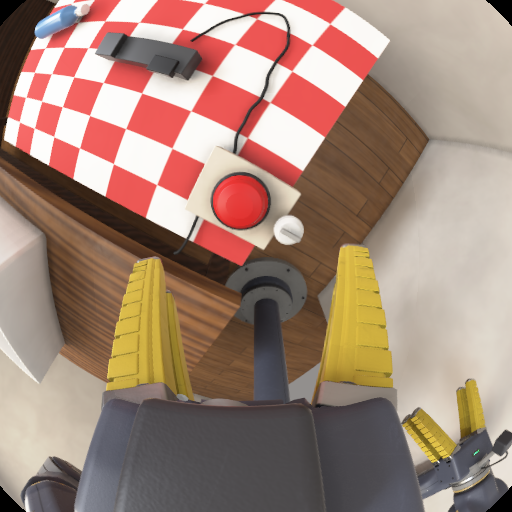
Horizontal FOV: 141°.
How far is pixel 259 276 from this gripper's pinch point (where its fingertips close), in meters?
1.089

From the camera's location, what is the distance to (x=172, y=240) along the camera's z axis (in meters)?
1.163

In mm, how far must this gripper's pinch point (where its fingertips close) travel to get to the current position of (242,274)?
1083

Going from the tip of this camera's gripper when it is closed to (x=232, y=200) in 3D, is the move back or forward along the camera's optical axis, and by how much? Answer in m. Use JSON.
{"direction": "forward", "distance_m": 0.146}

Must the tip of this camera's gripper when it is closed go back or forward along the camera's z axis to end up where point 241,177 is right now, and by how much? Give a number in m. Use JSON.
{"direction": "forward", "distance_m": 0.147}

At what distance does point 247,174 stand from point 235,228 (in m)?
0.090

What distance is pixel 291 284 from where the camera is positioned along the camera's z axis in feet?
4.136

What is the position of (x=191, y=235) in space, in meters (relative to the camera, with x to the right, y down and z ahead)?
(-0.128, -0.041, 0.396)

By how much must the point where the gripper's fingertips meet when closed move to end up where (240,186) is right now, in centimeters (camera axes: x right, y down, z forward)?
(-1.8, -11.4, 13.9)

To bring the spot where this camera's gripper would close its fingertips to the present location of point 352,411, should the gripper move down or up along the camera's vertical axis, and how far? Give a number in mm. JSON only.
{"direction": "down", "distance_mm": 26}

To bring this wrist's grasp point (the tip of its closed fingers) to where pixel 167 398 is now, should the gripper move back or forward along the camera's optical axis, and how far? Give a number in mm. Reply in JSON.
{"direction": "back", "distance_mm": 98}

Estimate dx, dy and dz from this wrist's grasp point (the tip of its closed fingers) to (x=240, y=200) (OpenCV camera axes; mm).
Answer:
(-19, -94, 145)

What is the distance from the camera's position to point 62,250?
1.336 feet

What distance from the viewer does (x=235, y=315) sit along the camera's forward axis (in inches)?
54.54

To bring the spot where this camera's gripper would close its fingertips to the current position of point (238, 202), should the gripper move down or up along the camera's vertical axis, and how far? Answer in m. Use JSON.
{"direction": "up", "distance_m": 0.092}

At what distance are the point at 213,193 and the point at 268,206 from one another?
0.089m

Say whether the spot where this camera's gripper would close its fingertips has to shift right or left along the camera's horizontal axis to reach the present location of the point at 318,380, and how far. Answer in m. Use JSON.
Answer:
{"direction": "right", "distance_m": 0.033}

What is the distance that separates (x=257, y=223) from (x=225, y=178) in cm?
8.9

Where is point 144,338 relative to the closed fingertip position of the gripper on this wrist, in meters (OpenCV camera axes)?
(-0.041, 0.019, -0.075)

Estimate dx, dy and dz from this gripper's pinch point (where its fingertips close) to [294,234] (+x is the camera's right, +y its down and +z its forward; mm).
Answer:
(63, -48, 169)
